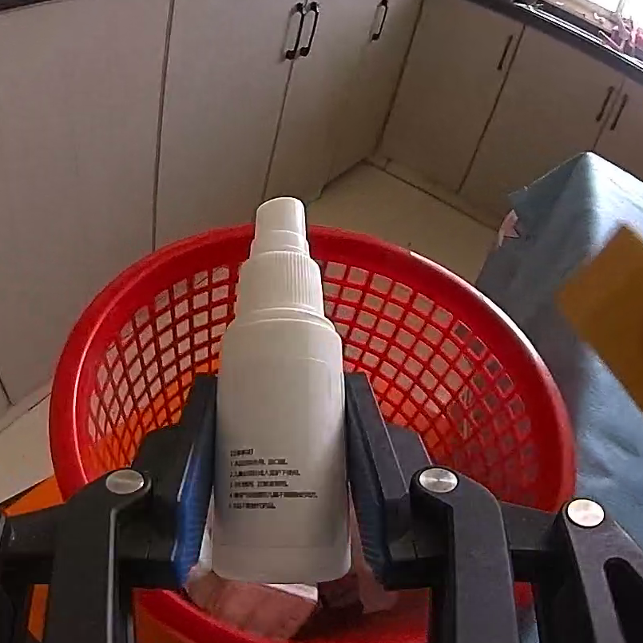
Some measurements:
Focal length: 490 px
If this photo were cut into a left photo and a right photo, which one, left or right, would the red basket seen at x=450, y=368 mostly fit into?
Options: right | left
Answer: right
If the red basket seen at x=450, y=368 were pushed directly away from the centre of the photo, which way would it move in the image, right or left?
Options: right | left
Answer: right
